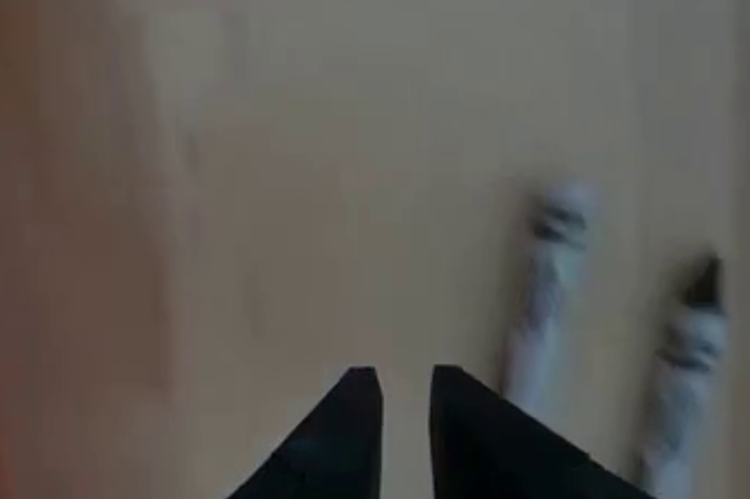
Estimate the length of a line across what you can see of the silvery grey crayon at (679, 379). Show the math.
True span: about 1.2 cm
Opposite edges: (656, 374), (712, 387)
Apparent span = sqrt((712 - 656)^2 + (387 - 374)^2) = 57 px
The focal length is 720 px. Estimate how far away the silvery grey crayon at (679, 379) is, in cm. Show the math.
Distance = focal length * true span / apparent span = 720 * 1.2 / 57 = 15.2 cm
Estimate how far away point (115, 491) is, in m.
0.14
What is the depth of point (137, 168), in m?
0.13
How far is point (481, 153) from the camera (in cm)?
13.4
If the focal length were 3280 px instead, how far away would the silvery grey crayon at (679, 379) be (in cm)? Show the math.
Distance = focal length * true span / apparent span = 3280 * 1.2 / 57 = 69.1 cm
